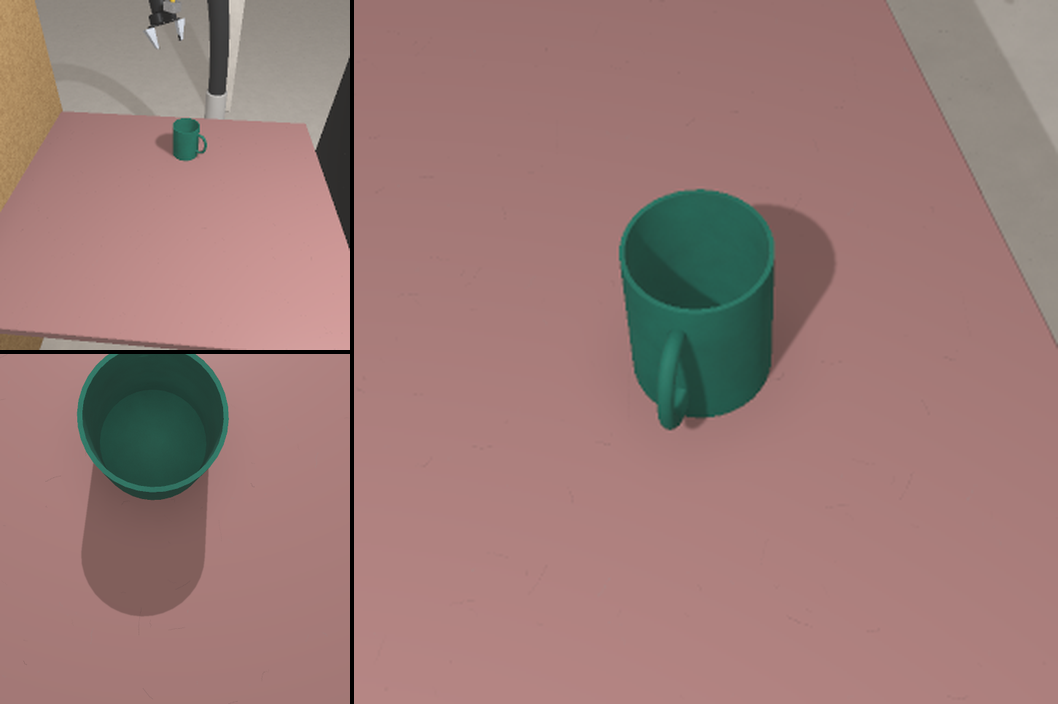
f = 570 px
**Give the 3D distance separating the surface at [178, 355] and the mug located at [152, 421].
Options: 7 inches | 4 inches | 12 inches | 2 inches**
4 inches

**Kindly provide the distance between the surface at [78, 475] and the surface at [101, 697].
Options: 3 inches | 7 inches**
7 inches

**Along the viewing direction, how far away is the mug located at [152, 421]?
Options: 10 inches | 17 inches**
17 inches

**How far back from the lens is the surface at [147, 644]?
Options: 12 inches | 25 inches | 17 inches | 35 inches**
17 inches

**Find the distance between the surface at [270, 578] and the camera.
Options: 32 inches | 18 inches**
18 inches

**Estimate how far the surface at [234, 397] lies from the surface at [44, 598] in the physical scene.
Options: 16 inches | 8 inches | 30 inches | 57 inches**
8 inches

